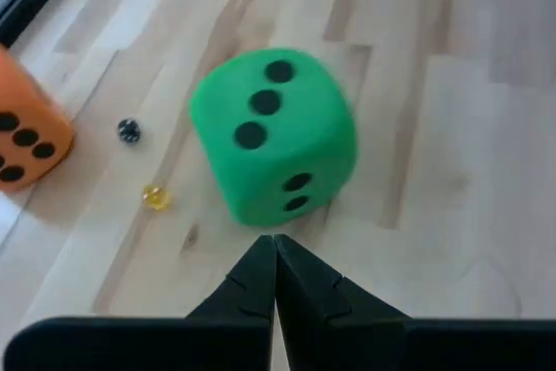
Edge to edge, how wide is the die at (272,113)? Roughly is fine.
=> 8 cm.
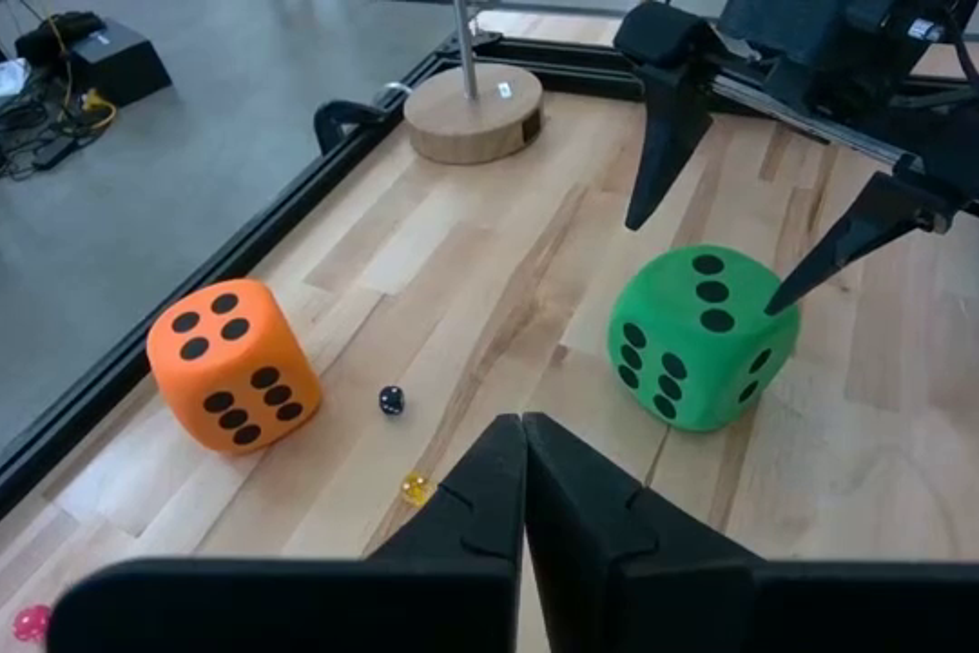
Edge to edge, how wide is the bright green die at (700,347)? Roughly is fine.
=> 10 cm.
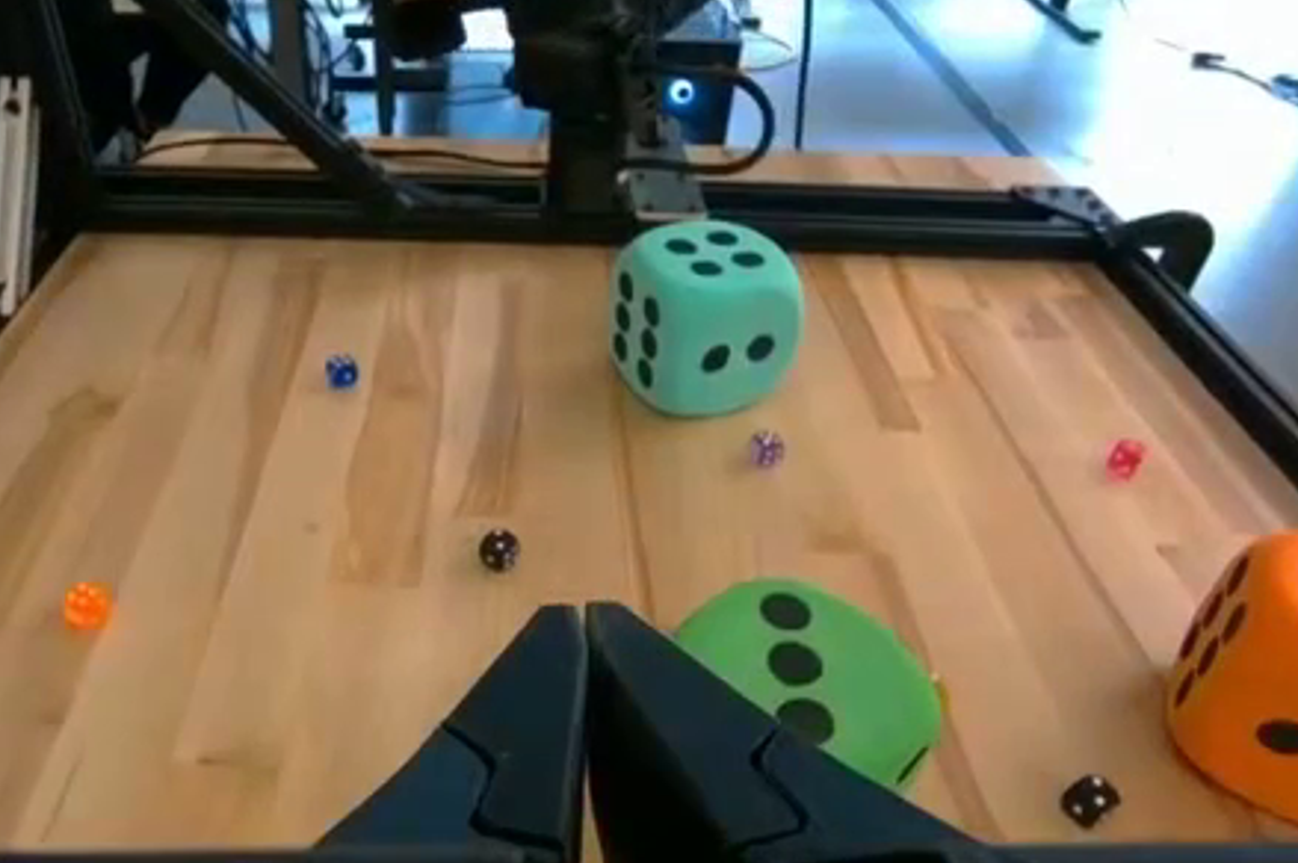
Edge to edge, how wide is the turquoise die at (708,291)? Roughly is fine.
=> 10 cm.
